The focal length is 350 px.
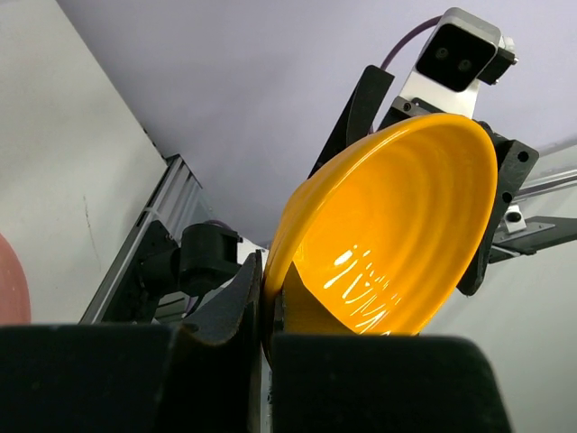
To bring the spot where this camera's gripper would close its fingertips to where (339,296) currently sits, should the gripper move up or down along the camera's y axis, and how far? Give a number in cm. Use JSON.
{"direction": "down", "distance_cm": 2.3}

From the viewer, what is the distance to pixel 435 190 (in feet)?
0.55

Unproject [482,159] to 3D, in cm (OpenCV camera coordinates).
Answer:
(8.2, -2.5, 14.7)

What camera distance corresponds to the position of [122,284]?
1.540ft

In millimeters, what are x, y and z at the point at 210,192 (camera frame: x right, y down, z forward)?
(-170, -58, 786)

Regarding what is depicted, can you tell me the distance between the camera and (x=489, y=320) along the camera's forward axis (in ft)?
3.46

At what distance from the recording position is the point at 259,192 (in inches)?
30.82

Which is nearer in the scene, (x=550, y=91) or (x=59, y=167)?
(x=59, y=167)

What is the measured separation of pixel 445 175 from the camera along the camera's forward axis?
16.0 centimetres

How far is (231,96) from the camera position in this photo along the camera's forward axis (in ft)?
2.10

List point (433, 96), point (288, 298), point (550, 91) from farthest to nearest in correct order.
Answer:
point (550, 91) → point (433, 96) → point (288, 298)

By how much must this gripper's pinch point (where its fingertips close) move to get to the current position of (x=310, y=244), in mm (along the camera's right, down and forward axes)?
(17, -6, 22)

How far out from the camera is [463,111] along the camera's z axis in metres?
0.26

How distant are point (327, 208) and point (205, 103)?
549 millimetres

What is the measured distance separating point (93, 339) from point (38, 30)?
0.59 metres

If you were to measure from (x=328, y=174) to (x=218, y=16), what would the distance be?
55.1 centimetres

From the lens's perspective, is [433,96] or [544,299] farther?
[544,299]

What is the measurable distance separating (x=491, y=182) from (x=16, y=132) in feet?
1.53

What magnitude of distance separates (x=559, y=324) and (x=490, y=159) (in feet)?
3.96

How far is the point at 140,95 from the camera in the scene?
0.64 m

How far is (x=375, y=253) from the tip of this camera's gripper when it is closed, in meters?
0.06

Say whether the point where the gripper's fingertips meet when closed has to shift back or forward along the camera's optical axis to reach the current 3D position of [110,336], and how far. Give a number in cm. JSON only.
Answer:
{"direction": "back", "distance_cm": 11.6}

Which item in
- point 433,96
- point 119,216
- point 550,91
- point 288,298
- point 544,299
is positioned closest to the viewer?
point 288,298

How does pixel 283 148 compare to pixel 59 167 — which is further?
pixel 283 148

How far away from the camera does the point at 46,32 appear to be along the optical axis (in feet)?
1.55

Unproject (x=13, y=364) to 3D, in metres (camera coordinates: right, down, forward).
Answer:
(-0.024, 0.013, 0.031)

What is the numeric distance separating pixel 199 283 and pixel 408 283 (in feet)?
1.05
